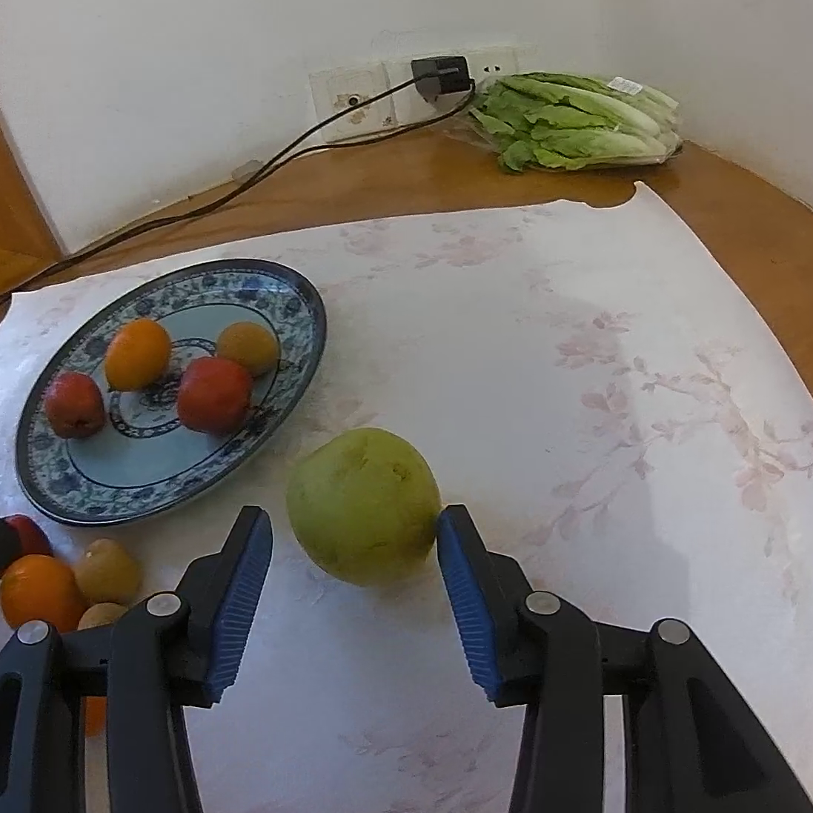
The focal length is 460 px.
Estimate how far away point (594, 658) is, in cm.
6.0
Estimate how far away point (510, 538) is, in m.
0.14
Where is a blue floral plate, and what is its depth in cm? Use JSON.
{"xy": [143, 465], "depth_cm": 18.3}
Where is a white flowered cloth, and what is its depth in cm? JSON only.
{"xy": [588, 385], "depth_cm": 16.8}
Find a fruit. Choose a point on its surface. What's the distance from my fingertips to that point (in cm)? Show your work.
Where the fingertips would meet: at (361, 527), depth ≈ 12.9 cm
Fruit: at (362, 499), depth ≈ 10.3 cm
Forward = object depth - fingertip depth = 10.3 - 12.9 = -2.6 cm
Right of the fingertips ≈ 0.0 cm
Down from the fingertips ≈ -1.4 cm
Distance = √(forward² + right² + down²) = √((-2.6)² + 0.0² + (-1.4)²) = 3.0 cm
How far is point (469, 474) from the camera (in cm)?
15.7
